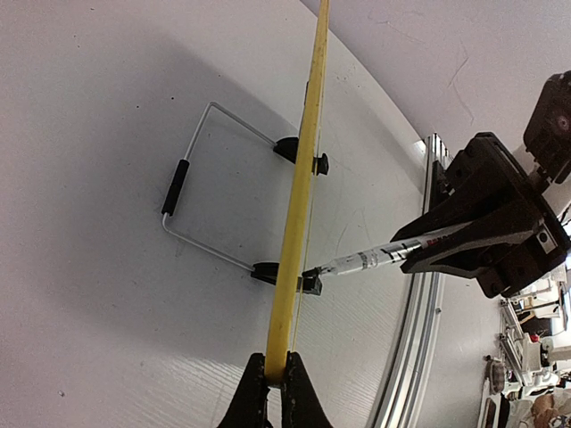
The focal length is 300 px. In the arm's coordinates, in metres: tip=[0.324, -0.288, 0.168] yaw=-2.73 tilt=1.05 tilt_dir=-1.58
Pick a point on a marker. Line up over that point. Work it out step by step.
Marker: pixel (389, 253)
Where the gripper would land: (159, 349)
Error right in the image ≈ 0.059 m
Error up in the image ≈ 0.047 m
Image right, in the arm's axes = (cos(yaw), sin(yaw)) = (cos(-2.73), sin(-2.73)) = (-0.916, -0.400)
Image up, in the arm's axes = (-sin(yaw), cos(yaw)) = (0.400, -0.916)
Move = error right × image right + error up × image up = 0.059 × (-0.916, -0.400) + 0.047 × (0.400, -0.916) = (-0.035, -0.067) m
New position = tip + move = (0.324, -0.288) + (-0.035, -0.067) = (0.289, -0.355) m
Length of the move = √((-0.035)² + (-0.067)²) = 0.076 m
Lined up before the move (within 0.02 m)? 0.076 ≥ 0.02, so no
